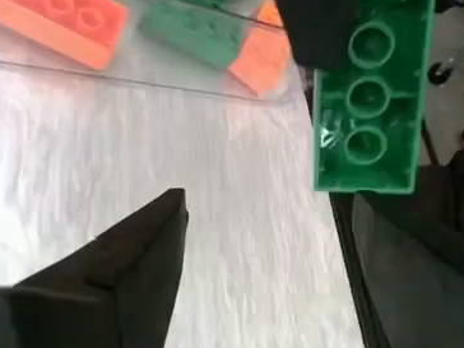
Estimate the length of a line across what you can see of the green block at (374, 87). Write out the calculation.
Actual size ~ 3.3 cm
Edge pixels: (314, 82), (424, 92)
Apparent size = sqrt((424 - 314)**2 + (92 - 82)**2) = 110 px
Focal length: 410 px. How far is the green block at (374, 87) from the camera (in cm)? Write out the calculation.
Depth = focal length * actual size / apparent size = 410 * 3.3 / 110 = 12.3 cm
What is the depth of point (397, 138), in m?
0.13
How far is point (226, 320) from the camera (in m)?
0.22
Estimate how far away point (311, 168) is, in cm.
29.6
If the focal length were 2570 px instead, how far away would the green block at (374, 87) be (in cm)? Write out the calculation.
Depth = focal length * actual size / apparent size = 2570 * 3.3 / 110 = 77.1 cm
